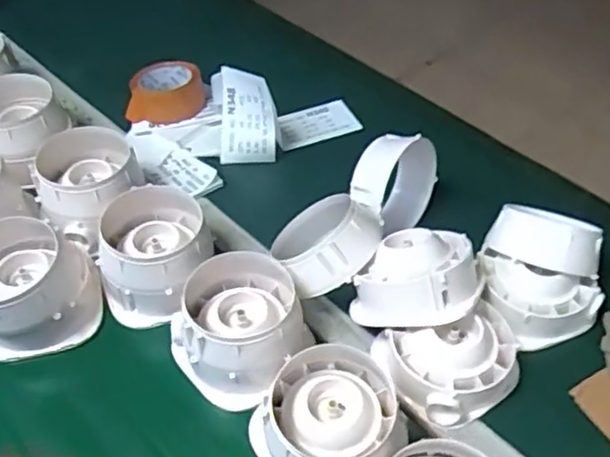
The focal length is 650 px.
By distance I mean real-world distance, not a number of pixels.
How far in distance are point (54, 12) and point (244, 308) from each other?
0.76 meters

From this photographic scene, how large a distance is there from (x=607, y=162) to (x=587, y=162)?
6.5cm

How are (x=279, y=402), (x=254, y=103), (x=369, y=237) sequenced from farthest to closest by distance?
(x=254, y=103), (x=369, y=237), (x=279, y=402)

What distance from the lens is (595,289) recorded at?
0.73m

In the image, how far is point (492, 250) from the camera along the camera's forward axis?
75.7cm

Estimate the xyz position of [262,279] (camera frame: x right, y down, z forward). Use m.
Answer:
(-0.048, 0.059, 0.733)

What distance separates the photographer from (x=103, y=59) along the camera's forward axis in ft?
3.83

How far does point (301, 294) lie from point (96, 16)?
778mm

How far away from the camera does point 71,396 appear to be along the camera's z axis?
74.2cm

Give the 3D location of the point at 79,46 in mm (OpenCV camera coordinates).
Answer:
(-400, -321, 1174)

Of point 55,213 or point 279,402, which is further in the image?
point 55,213

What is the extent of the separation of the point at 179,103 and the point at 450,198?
422mm

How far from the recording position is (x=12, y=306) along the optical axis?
0.65 meters

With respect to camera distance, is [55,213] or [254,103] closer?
[55,213]

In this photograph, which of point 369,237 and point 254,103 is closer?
point 369,237

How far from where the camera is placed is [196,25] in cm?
126.1

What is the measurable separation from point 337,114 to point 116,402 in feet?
1.75

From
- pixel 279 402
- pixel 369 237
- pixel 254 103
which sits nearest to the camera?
pixel 279 402

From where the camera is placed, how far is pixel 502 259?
748mm

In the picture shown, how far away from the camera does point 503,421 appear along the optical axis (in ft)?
2.18

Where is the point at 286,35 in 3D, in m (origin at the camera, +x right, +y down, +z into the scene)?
(-0.034, -0.351, 1.204)

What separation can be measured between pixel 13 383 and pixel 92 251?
17.9 cm

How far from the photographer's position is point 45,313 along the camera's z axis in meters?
0.67
